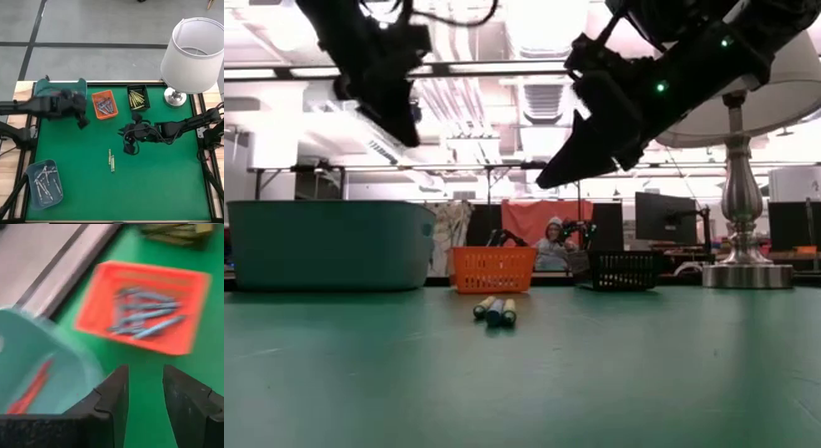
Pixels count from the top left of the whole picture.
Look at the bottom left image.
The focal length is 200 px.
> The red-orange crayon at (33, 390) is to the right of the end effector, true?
No
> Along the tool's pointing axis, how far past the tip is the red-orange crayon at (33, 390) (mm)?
About 173 millimeters
